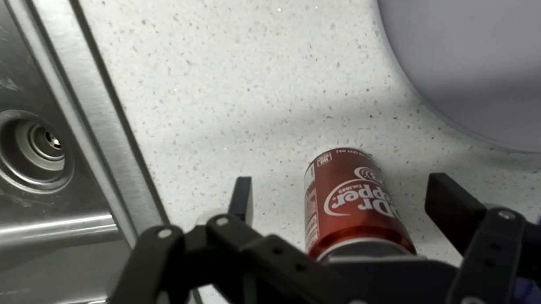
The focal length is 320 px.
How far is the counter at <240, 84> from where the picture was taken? 22.6 centimetres.
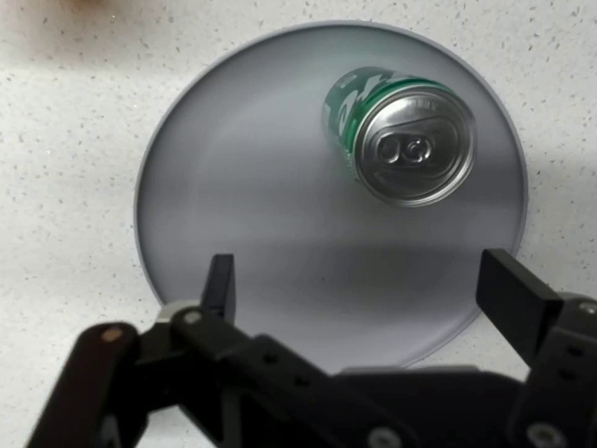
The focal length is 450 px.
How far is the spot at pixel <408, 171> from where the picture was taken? 20.2 centimetres.
